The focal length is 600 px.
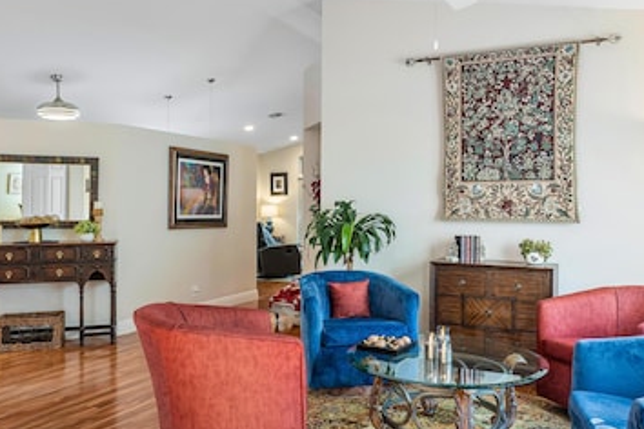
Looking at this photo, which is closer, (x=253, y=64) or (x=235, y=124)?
(x=253, y=64)

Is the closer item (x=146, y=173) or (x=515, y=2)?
(x=515, y=2)

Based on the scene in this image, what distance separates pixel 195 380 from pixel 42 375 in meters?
2.70

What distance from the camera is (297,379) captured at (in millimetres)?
2735

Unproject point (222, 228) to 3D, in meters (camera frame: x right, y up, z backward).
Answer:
(-1.32, -0.18, -8.05)

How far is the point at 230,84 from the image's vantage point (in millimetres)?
8073

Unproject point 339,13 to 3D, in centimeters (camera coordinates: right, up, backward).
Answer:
(16, 183, -548)

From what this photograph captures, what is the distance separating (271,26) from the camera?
21.0ft

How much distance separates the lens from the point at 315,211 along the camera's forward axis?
5.56 m

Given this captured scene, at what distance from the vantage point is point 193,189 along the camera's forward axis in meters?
7.46

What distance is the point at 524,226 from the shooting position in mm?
4974

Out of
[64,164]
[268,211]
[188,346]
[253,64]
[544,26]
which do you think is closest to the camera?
[188,346]

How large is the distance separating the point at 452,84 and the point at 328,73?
1122mm

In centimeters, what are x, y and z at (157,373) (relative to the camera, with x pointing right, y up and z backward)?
(-76, -73, -277)

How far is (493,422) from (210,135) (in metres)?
8.09

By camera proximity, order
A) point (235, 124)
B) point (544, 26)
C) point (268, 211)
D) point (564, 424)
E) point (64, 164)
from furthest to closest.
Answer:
1. point (268, 211)
2. point (235, 124)
3. point (64, 164)
4. point (544, 26)
5. point (564, 424)

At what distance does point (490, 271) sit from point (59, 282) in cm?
406

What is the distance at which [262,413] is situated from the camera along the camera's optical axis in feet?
8.82

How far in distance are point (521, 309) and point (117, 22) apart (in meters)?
4.46

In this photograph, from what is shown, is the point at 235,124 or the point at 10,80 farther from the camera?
the point at 235,124

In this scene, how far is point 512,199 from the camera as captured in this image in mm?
4980

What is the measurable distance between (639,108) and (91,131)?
514cm

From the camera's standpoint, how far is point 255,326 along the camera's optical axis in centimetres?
338
